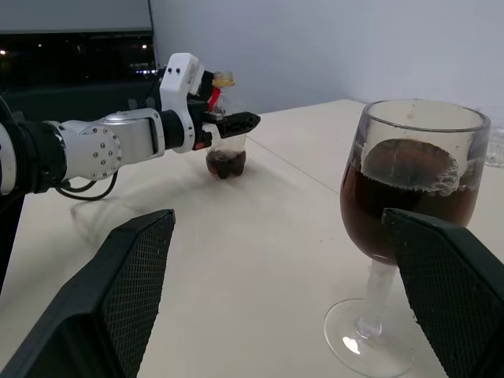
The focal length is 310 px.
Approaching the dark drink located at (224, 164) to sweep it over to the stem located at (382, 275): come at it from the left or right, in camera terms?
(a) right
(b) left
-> (b)
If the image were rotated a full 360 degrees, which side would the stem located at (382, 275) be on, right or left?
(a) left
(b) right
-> (b)
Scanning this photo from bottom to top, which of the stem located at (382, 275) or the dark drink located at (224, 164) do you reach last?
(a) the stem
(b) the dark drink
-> (b)
